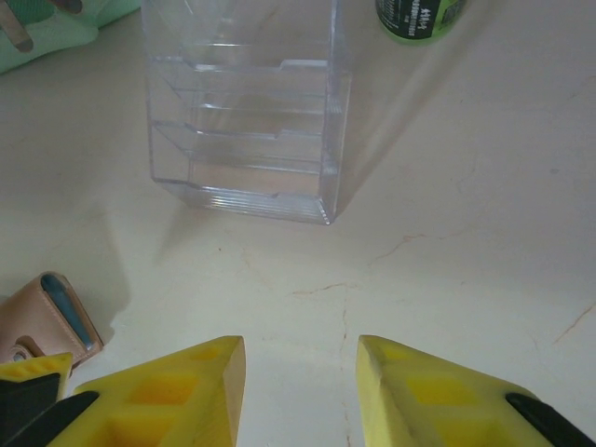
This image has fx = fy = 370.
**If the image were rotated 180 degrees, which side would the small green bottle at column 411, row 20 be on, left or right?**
left

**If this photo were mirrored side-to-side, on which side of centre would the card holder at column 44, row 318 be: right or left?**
right

